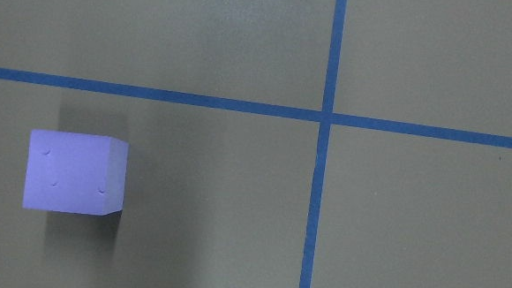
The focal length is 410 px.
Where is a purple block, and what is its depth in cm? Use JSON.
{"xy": [75, 174], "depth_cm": 30.8}
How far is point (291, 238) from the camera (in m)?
0.373
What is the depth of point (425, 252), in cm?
37.6
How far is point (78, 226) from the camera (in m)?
0.368
